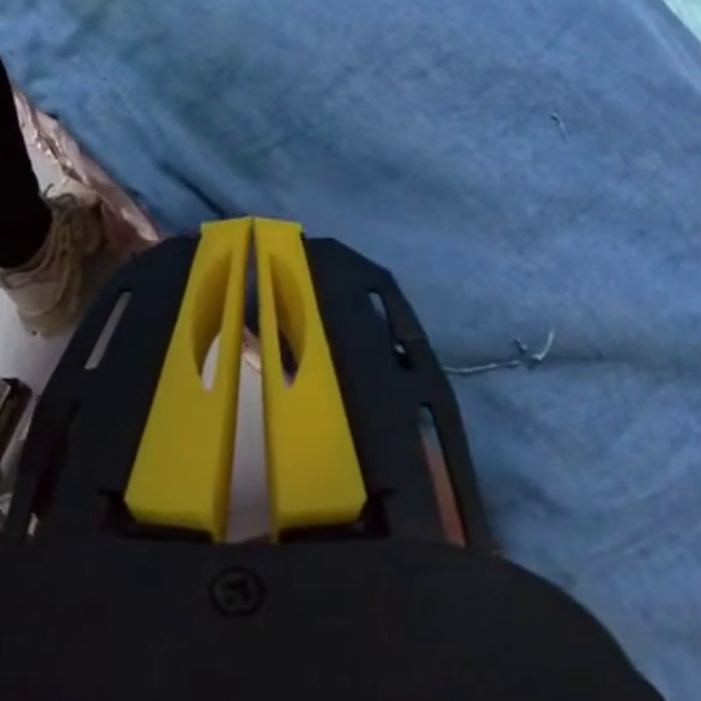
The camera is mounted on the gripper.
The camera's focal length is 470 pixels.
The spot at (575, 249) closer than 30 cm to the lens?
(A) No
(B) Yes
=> B
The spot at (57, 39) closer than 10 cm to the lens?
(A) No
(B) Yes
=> A
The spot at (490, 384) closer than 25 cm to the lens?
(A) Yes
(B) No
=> A
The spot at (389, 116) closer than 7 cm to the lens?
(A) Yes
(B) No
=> B
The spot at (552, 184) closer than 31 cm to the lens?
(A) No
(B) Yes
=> B
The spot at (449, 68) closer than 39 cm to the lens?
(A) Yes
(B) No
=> A
